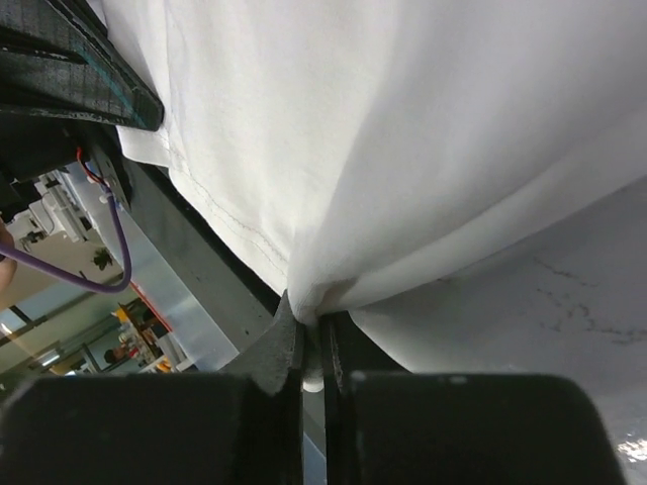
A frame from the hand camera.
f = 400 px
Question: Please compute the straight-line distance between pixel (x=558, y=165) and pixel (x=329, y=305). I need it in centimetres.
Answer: 7.3 cm.

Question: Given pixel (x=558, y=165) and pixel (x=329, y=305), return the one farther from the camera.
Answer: Pixel (x=329, y=305).

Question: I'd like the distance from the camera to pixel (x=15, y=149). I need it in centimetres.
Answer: 31.1 cm.

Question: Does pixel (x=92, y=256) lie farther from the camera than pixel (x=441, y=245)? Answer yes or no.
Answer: Yes.

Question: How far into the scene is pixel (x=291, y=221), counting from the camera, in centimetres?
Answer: 13.4 cm.

